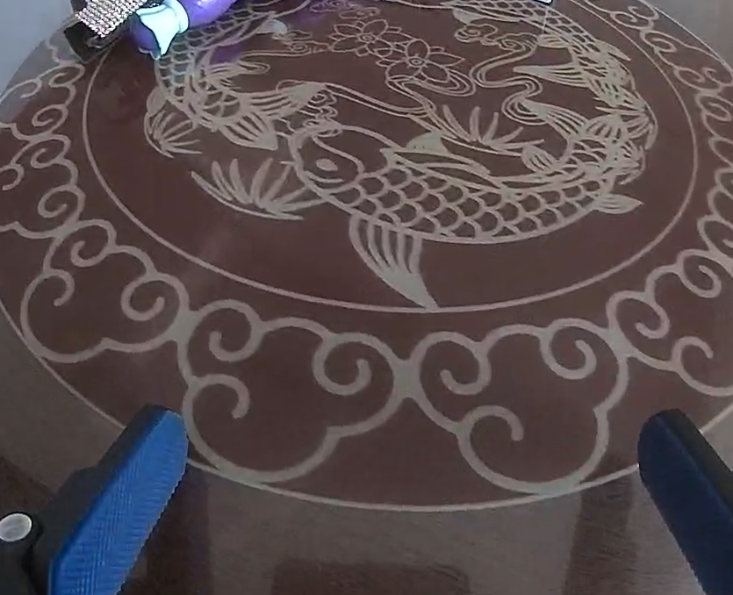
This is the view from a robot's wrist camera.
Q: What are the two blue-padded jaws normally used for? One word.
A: Gripping
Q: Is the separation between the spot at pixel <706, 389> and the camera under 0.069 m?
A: No
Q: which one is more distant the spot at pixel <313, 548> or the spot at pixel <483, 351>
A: spot at pixel <483, 351>
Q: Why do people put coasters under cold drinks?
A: Coasters catch the moisture that forms on the glass so it doesn't mark the surface below.
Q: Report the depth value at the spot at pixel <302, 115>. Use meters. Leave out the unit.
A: 0.186
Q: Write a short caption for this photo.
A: A gripper with blue pads hovers over a brown table decorated with fish and swirling clouds.
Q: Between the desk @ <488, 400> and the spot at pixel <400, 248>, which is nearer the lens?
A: desk @ <488, 400>
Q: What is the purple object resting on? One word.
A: Table
